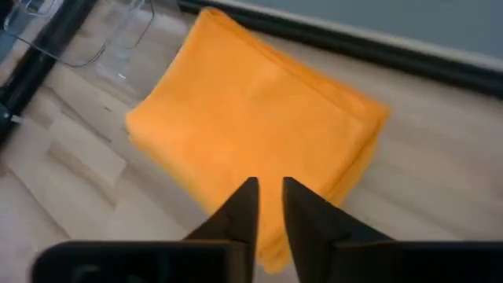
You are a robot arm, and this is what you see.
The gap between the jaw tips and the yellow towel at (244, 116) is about 133 millimeters.
